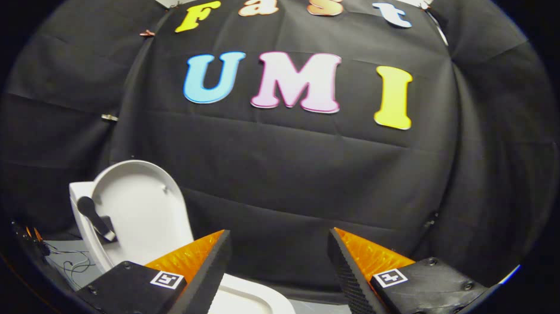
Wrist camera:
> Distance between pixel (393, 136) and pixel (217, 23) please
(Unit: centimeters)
116 cm
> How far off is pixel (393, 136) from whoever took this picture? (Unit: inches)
24 in
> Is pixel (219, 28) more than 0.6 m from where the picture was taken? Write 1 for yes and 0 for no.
1
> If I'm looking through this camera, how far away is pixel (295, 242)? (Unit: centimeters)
68 cm
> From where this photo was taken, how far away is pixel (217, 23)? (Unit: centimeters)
85 cm
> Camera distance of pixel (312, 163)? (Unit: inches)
27 in
